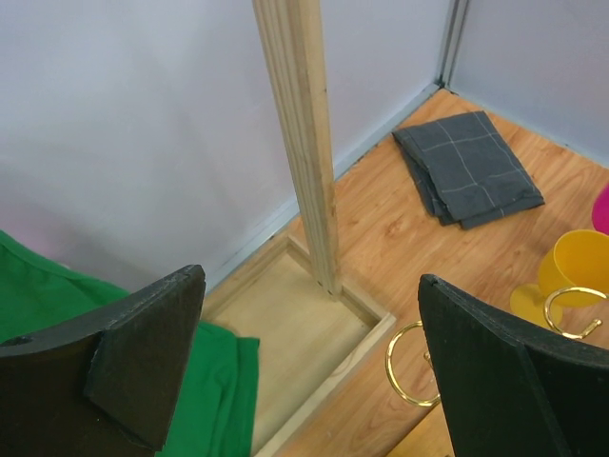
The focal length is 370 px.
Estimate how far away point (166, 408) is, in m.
0.12
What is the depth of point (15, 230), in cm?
37.9
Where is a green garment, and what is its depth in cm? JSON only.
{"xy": [43, 294], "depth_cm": 31.3}
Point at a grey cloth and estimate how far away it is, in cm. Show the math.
Pixel: (472, 183)
Edge pixels: (418, 190), (510, 149)
Size in pixels = √((510 - 418)² + (190 - 149)²) = 101 px
Actual size ≈ 19.9 cm
Depth = focal length × actual size / size in pixels = 370 × 19.9 / 101 = 72.9 cm
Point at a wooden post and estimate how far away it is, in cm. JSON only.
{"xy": [288, 23], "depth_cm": 21.9}
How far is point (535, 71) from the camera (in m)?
0.72
